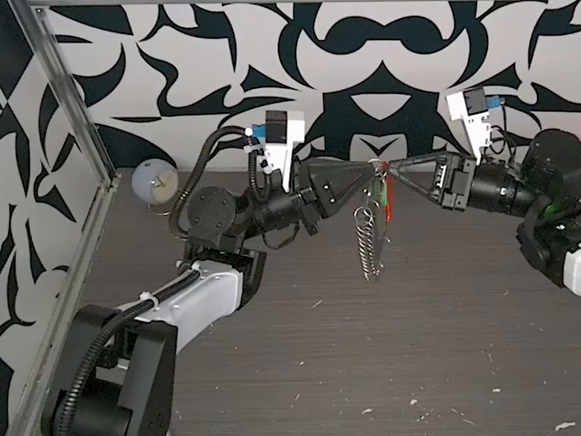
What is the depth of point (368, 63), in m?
1.092
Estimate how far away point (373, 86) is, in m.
1.126
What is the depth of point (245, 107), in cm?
115.3
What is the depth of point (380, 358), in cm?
96.6
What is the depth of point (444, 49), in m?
1.076
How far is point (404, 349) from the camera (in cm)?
97.7
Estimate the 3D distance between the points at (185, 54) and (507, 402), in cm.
83.6
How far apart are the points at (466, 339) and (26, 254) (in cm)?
78.2
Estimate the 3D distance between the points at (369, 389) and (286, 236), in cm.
31.0
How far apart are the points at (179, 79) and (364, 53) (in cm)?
36.2
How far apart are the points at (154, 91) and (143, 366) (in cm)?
79.1
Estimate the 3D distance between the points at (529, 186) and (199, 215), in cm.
37.7
